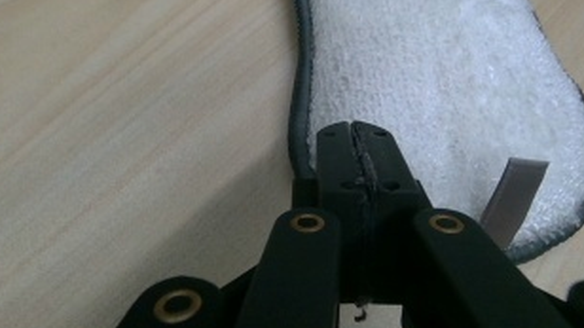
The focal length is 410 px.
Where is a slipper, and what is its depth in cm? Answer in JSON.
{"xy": [427, 61], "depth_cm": 13.3}
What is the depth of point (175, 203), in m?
0.119
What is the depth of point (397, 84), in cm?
12.9
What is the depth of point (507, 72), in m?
0.136
